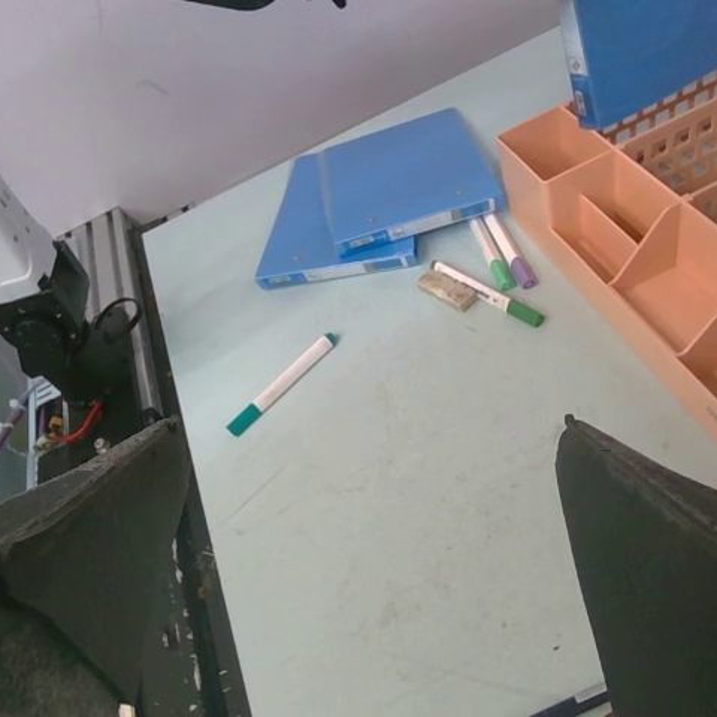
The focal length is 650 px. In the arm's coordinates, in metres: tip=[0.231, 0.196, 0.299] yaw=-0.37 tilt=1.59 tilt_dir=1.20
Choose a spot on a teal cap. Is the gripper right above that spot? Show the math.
Teal cap: pixel (251, 414)
Where the gripper would land: (515, 707)
Error right in the image ≈ -0.191 m
Error up in the image ≈ 0.234 m
Image right, in the arm's axes = (cos(yaw), sin(yaw)) = (cos(-0.37), sin(-0.37)) = (0.932, -0.362)
Image up, in the arm's axes = (-sin(yaw), cos(yaw)) = (0.362, 0.932)
Move = error right * image right + error up * image up = -0.191 * (0.932, -0.362) + 0.234 * (0.362, 0.932) = (-0.093, 0.287) m
Target = tip + move = (0.231, 0.196) + (-0.093, 0.287) = (0.138, 0.483) m
Distance to move = sqrt((-0.093)^2 + 0.287^2) = 0.302 m
Lined up (within 0.02 m)? 0.302 >= 0.02, so no
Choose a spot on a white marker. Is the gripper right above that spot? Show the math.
White marker: pixel (326, 344)
Where the gripper would land: (515, 707)
Error right in the image ≈ -0.126 m
Error up in the image ≈ 0.294 m
Image right, in the arm's axes = (cos(yaw), sin(yaw)) = (cos(-0.37), sin(-0.37)) = (0.932, -0.362)
Image up, in the arm's axes = (-sin(yaw), cos(yaw)) = (0.362, 0.932)
Move = error right * image right + error up * image up = -0.126 * (0.932, -0.362) + 0.294 * (0.362, 0.932) = (-0.011, 0.320) m
Target = tip + move = (0.231, 0.196) + (-0.011, 0.320) = (0.220, 0.516) m
Distance to move = sqrt((-0.011)^2 + 0.320^2) = 0.320 m
Lined up (within 0.02 m)? 0.320 >= 0.02, so no
